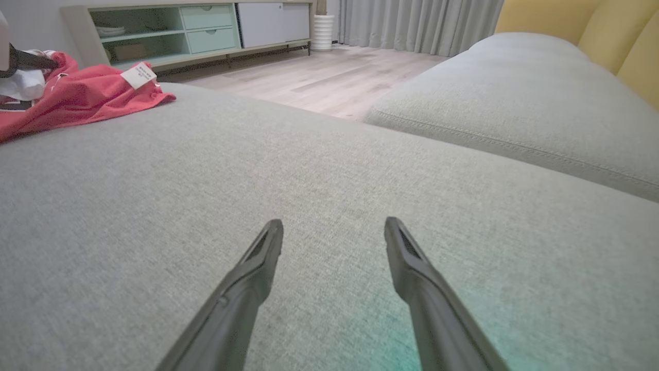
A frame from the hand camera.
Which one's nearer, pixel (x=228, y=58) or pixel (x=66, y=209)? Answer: pixel (x=66, y=209)
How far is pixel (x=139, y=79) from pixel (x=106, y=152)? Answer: 155 millimeters
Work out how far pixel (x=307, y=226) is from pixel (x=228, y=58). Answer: 2614 millimeters
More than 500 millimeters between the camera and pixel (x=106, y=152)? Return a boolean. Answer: false
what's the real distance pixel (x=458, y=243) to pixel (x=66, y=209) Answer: 248 millimeters
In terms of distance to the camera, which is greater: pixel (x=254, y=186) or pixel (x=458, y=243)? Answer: pixel (x=254, y=186)
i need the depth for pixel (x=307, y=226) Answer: 146 millimeters
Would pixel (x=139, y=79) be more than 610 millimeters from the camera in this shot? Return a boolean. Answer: false
